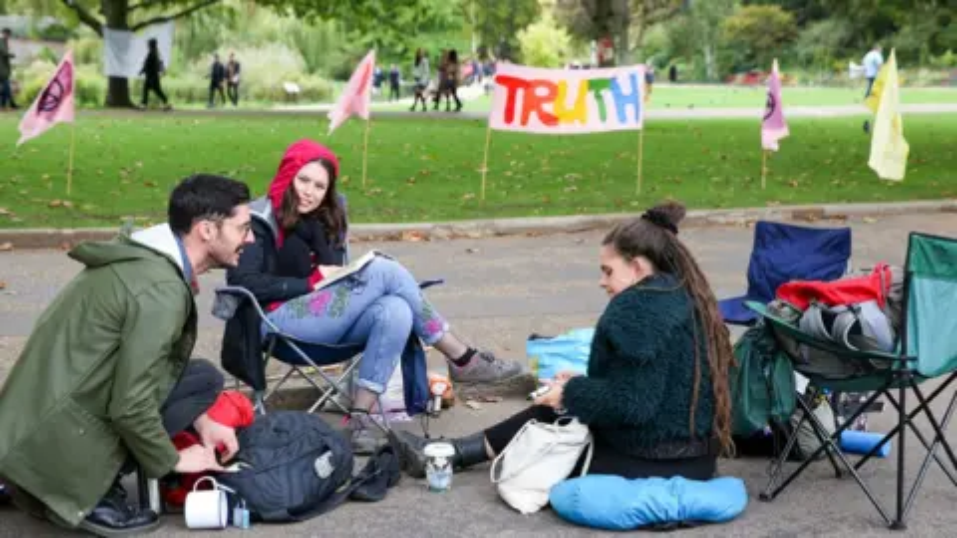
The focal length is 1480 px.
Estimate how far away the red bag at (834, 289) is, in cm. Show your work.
Opposite edges: (775, 290), (891, 284)
Actual size ≈ 40.0 cm
Apparent size = √((891 − 775)² + (290 − 284)²) = 116 px
Distance from the camera = focal length × actual size ÷ apparent size = 1480 × 40.0 ÷ 116 = 510.3 cm
